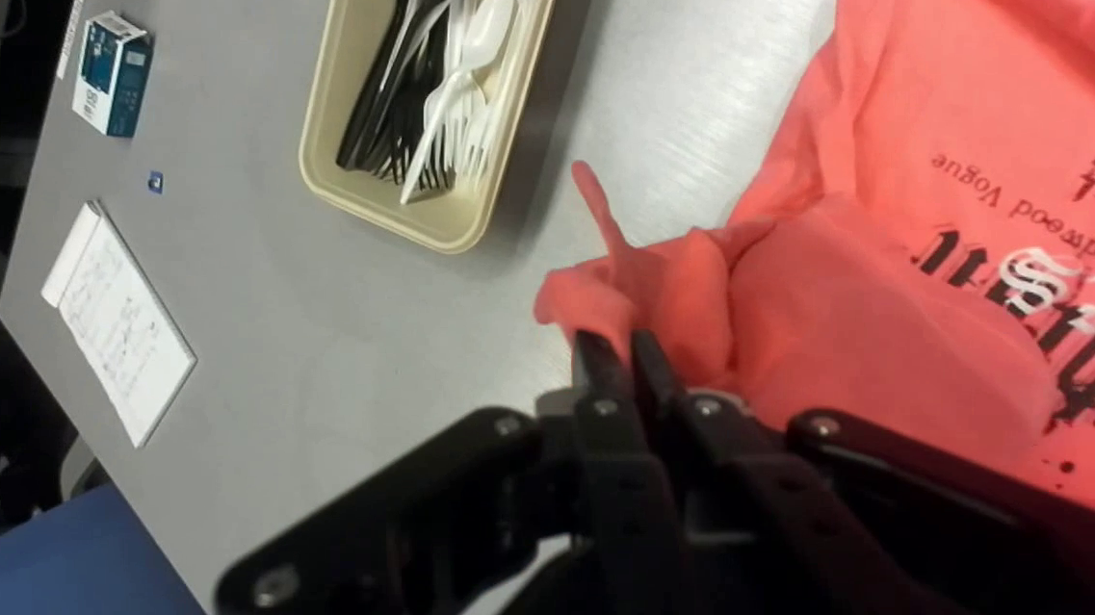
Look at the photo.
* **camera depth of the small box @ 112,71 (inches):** 24
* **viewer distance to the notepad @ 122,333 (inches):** 27
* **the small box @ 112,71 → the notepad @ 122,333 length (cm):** 24
